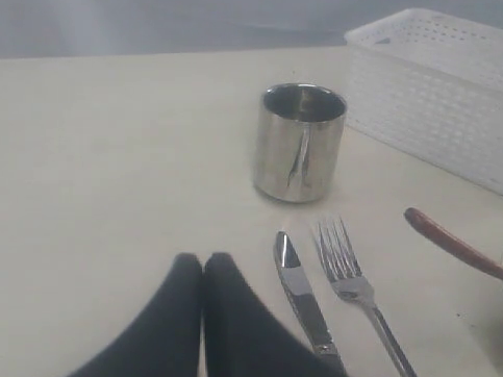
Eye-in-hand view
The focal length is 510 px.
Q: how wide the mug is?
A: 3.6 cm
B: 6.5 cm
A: B
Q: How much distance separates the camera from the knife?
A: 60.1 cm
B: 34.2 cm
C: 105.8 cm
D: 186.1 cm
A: B
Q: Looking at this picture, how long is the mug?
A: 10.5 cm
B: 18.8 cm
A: A
